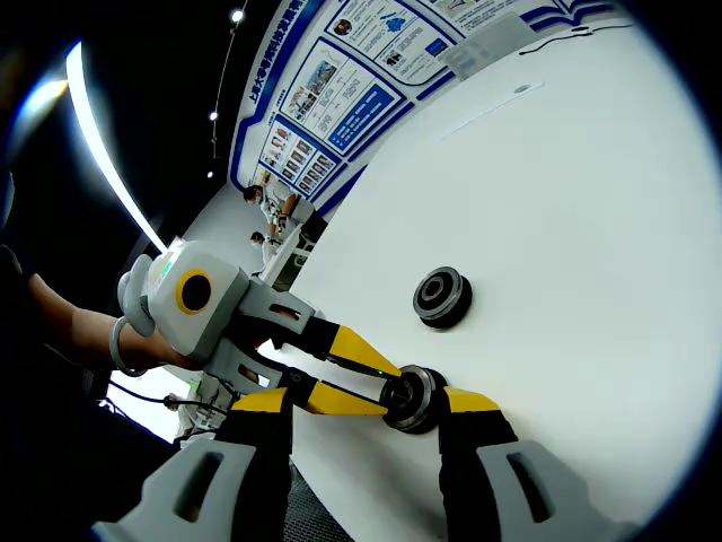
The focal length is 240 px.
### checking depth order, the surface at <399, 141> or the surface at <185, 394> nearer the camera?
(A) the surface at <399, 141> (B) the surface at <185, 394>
A

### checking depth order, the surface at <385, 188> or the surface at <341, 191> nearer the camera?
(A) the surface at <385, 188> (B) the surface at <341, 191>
A

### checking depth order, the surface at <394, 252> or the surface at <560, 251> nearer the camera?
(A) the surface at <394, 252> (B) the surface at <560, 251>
B

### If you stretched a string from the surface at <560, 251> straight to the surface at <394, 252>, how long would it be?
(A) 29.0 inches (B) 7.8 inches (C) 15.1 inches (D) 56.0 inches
B

